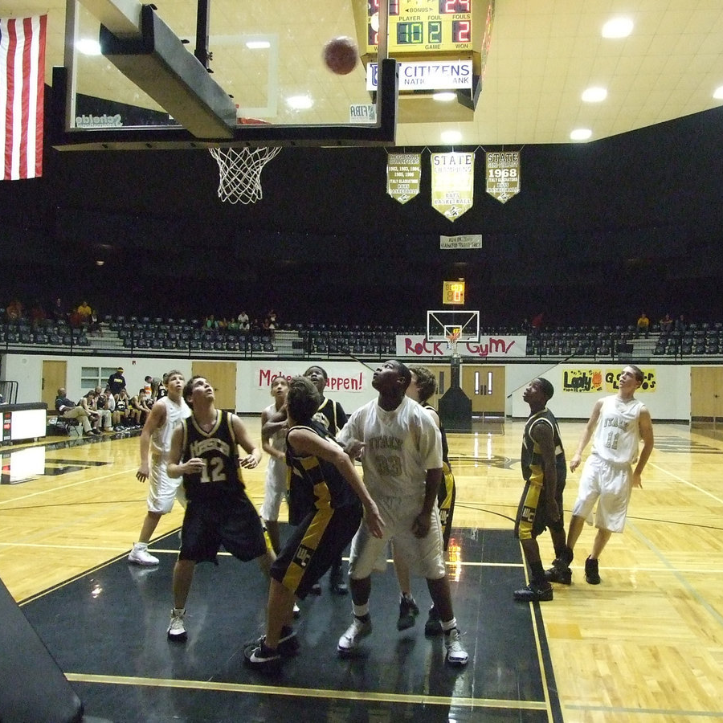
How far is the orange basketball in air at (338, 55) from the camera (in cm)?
498.0
